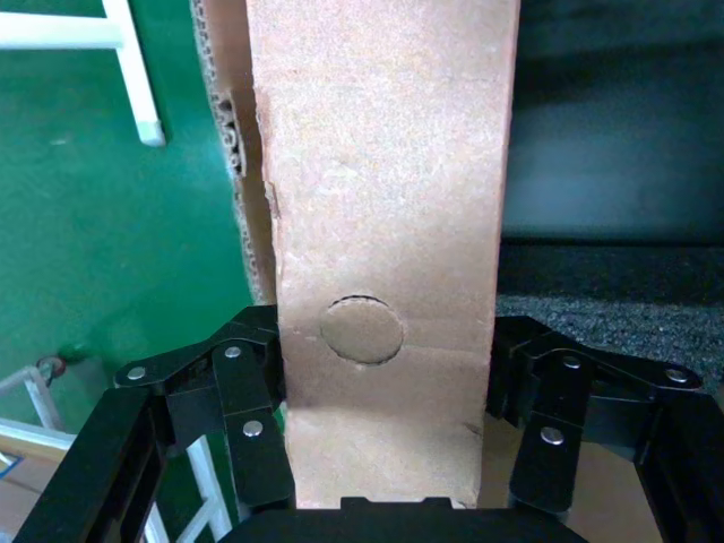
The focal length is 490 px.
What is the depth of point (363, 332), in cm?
12.8
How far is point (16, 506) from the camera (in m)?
1.065
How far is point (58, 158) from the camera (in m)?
1.162
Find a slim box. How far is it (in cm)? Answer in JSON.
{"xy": [381, 170], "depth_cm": 11.4}
